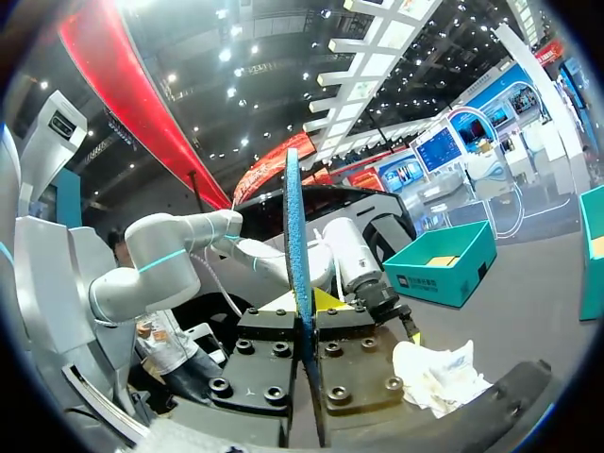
- the point at (x=377, y=158) → the point at (x=320, y=121) length (cm): 272
- straight-line distance the point at (x=257, y=294) to the point at (x=445, y=295) (cm): 243
- camera range to the point at (x=203, y=78) (cm): 400
